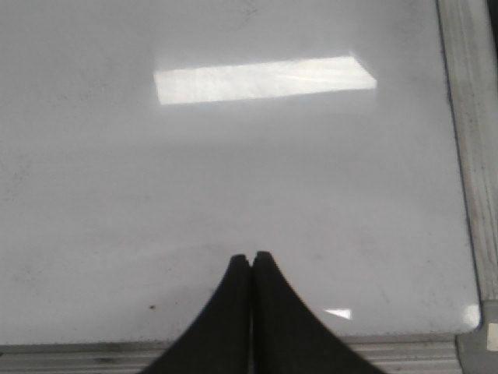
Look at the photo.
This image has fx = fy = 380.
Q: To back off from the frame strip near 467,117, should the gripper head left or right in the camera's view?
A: left
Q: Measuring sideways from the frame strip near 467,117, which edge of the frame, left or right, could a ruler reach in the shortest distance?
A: right
